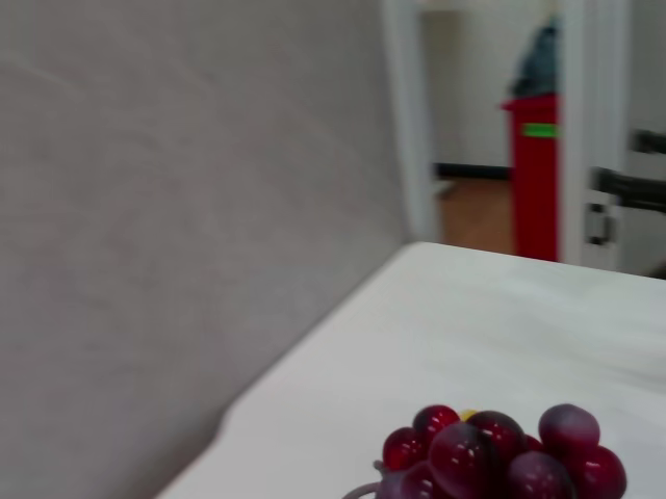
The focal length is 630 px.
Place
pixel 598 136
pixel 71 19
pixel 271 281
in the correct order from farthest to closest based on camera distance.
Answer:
pixel 598 136 → pixel 271 281 → pixel 71 19

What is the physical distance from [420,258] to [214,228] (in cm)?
36.5

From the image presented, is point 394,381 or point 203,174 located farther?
point 394,381

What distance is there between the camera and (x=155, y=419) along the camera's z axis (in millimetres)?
608

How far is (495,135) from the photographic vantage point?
8.751ft

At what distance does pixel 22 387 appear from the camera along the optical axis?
476mm

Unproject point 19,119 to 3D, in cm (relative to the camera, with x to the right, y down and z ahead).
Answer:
(-21.8, -9.5, 45.5)

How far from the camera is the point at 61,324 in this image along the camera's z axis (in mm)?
500

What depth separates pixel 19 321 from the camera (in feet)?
1.525

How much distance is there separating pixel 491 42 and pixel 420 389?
2.134m

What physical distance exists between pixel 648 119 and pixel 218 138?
657mm

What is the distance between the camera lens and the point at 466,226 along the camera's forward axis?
8.041 ft

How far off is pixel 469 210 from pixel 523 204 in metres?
0.621

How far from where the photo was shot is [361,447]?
2.014 feet

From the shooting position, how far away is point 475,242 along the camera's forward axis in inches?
91.32

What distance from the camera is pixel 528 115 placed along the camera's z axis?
1.801 m

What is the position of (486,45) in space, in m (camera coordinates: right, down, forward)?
(0.631, -0.817, 2.514)

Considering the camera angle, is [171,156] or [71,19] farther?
[171,156]

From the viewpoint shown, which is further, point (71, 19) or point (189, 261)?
point (189, 261)

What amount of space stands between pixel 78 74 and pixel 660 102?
32.18 inches

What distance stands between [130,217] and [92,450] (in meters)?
0.203

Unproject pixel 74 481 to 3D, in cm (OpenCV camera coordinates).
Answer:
(-21.2, 19.4, 53.8)

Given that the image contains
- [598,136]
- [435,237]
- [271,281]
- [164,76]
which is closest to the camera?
[164,76]
